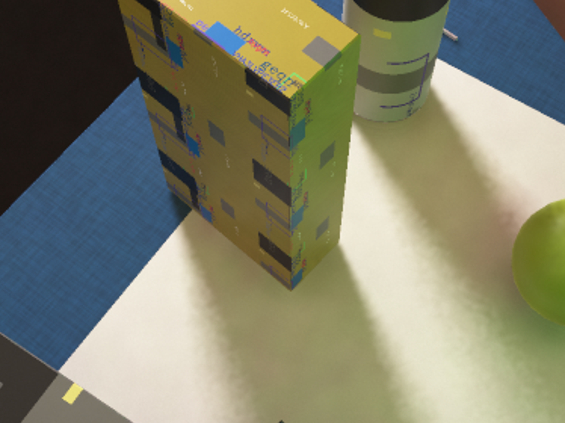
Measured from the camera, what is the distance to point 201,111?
36.1 cm

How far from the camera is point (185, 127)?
0.39 metres

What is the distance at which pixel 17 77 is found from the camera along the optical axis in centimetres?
88.3

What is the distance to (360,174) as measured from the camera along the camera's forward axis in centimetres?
48.4

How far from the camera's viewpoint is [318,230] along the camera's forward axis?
42.0 centimetres

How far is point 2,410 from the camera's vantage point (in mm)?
343

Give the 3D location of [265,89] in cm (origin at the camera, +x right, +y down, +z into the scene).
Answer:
(-0.6, -4.2, 30.3)

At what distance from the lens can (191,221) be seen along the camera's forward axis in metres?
0.47

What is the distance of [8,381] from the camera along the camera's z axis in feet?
1.14

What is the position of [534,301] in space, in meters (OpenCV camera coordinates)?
(0.120, 0.043, 0.418)

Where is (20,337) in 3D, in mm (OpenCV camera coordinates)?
(-132, 63, 445)

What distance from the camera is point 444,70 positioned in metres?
0.52
